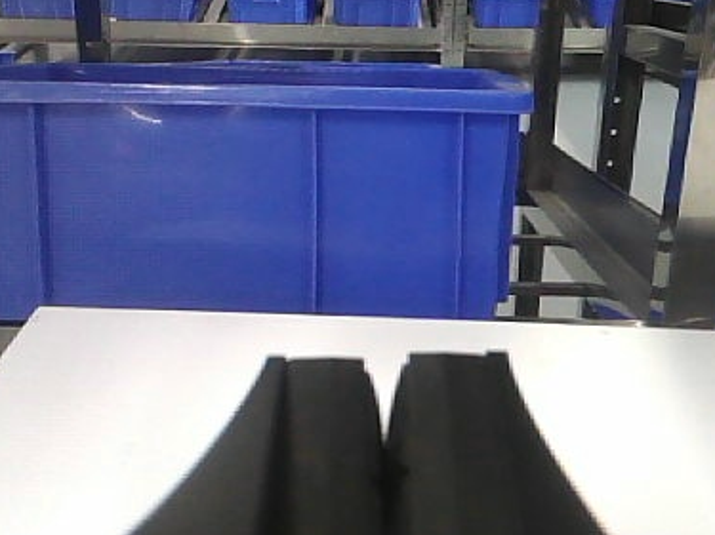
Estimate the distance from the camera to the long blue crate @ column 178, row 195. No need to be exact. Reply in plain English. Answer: The long blue crate @ column 178, row 195 sits about 64 centimeters away.
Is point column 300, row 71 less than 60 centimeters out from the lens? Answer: no
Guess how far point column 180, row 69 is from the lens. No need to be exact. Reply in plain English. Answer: 94 centimeters from the camera.
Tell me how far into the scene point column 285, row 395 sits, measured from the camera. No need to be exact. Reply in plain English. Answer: Estimated at 11 centimeters.
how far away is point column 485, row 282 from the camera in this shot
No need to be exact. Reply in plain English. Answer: About 65 centimeters from the camera.
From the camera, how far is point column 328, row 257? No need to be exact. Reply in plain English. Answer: Maybe 65 centimeters.
